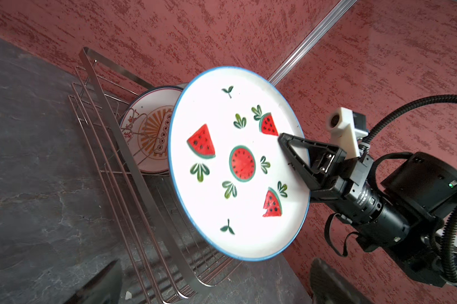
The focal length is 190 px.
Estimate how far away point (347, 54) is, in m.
0.755
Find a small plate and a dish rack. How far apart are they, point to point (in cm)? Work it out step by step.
Small plate: pixel (243, 195), depth ~ 21.6 cm
Dish rack: pixel (180, 267), depth ~ 17.9 cm
Gap in the image plane ~ 8.7 cm
Depth gap = 21.6 - 17.9 = 3.7 cm
Straight-line distance = sqrt(gap in the image plane**2 + depth gap**2) = sqrt(8.7**2 + 3.7**2) = 9.5 cm
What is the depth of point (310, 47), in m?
0.829
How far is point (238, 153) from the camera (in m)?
0.224
